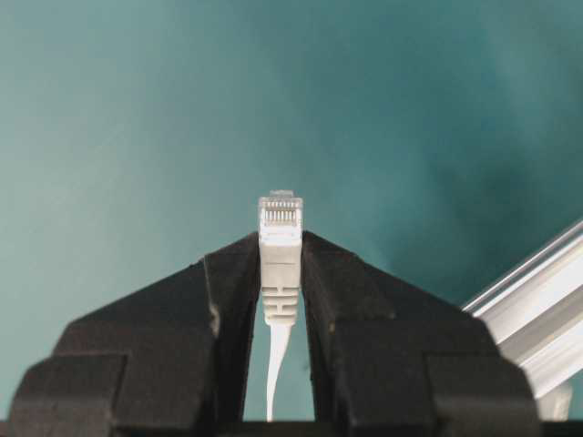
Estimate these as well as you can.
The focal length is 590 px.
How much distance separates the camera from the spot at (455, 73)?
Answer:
7.9 inches
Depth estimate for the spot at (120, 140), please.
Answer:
9.0 inches
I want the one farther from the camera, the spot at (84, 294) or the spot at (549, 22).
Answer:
the spot at (84, 294)
